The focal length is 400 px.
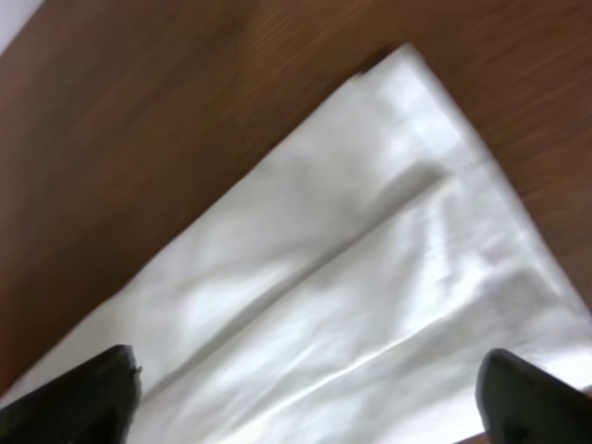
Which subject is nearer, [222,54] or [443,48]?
[443,48]

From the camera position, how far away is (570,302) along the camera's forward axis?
0.487ft

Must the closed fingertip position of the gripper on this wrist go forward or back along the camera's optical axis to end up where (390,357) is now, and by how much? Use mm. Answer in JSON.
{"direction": "forward", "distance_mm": 85}

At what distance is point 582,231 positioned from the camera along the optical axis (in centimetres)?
14.5

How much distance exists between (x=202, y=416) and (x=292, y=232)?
0.123m

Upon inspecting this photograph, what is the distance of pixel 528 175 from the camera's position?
152 mm

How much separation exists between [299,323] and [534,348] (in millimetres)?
103

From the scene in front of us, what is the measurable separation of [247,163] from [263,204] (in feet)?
0.076

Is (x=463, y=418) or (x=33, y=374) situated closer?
(x=463, y=418)

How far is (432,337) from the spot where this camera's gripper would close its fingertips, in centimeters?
9.7

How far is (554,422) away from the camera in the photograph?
0.067m

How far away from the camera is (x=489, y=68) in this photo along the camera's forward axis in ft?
0.513

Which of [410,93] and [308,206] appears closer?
[410,93]

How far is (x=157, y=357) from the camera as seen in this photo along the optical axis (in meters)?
0.243

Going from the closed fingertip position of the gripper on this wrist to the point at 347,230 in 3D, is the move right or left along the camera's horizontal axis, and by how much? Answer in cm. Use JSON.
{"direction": "right", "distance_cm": 2.1}

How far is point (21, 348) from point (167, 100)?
224mm

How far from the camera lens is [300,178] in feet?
0.639

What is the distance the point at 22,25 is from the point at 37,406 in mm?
312

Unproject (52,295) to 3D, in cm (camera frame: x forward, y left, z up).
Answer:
(28.5, 17.1, -5.2)

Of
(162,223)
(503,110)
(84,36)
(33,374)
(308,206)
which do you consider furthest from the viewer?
(33,374)

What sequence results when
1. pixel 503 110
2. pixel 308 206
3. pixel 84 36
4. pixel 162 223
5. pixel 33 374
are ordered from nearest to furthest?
1. pixel 503 110
2. pixel 308 206
3. pixel 162 223
4. pixel 84 36
5. pixel 33 374

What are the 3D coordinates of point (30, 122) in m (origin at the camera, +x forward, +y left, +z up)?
(0.286, 0.187, 0.070)

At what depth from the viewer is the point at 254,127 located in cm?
20.5

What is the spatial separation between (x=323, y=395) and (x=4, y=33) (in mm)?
319

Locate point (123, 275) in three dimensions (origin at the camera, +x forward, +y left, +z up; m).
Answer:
(0.252, 0.107, -0.033)

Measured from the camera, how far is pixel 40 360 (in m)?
0.296

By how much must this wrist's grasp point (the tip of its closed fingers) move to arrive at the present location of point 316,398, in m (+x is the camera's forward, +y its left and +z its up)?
(0.103, -0.007, -0.053)
